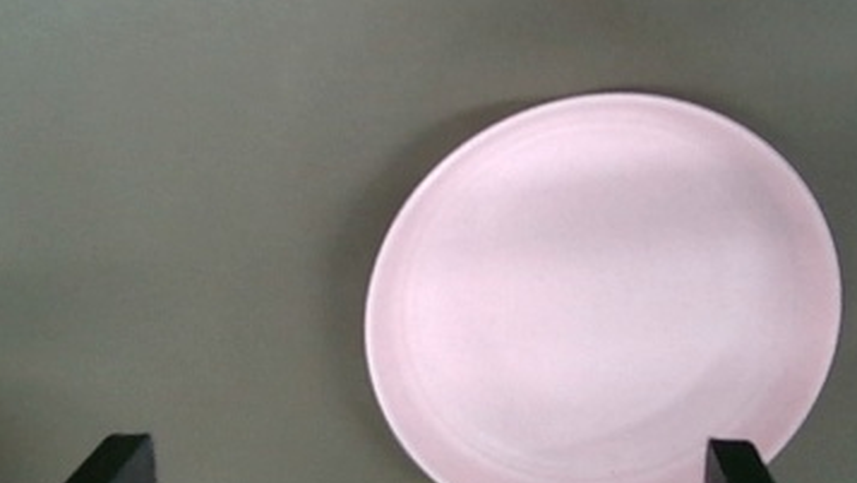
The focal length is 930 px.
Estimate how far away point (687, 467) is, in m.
0.42
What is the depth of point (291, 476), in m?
0.41
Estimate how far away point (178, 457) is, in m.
0.41
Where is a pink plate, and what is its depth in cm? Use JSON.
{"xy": [606, 294], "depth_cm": 40.9}
